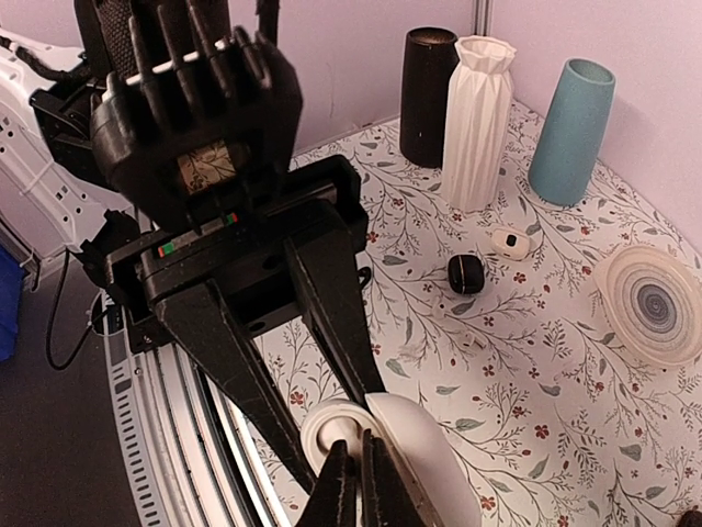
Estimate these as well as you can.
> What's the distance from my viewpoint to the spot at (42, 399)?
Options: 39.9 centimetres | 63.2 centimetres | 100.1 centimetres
39.9 centimetres
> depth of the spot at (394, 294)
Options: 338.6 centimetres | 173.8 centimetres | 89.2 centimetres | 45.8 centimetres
45.8 centimetres
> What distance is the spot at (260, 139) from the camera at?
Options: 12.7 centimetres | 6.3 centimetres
6.3 centimetres
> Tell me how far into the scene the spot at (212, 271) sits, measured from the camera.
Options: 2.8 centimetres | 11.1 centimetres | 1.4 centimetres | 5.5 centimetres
11.1 centimetres
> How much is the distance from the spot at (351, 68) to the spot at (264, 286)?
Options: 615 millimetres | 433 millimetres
615 millimetres
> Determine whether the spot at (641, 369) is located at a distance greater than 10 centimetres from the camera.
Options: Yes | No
Yes
